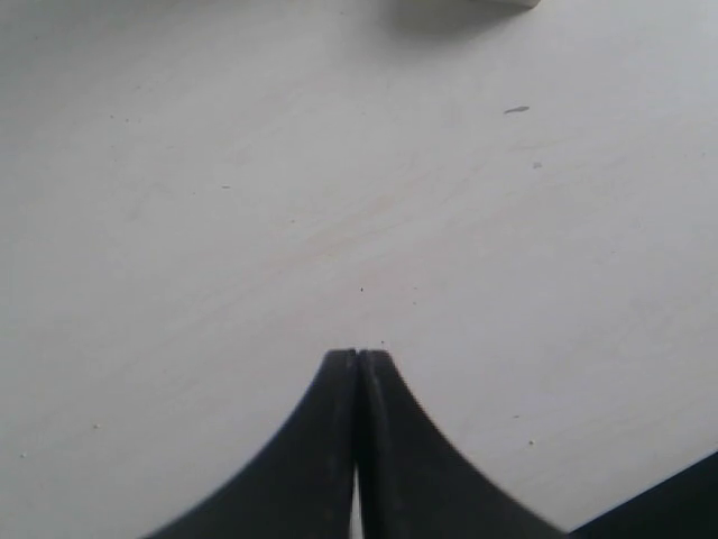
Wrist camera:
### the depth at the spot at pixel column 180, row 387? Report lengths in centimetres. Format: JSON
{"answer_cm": 29.6}

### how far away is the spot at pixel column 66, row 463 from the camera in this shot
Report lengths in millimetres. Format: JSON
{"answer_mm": 294}

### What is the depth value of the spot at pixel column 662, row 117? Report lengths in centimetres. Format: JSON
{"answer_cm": 30.6}

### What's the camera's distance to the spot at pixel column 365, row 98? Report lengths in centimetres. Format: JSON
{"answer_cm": 30.2}

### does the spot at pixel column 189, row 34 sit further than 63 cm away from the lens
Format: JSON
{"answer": false}

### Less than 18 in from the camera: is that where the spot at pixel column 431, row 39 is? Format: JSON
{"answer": true}

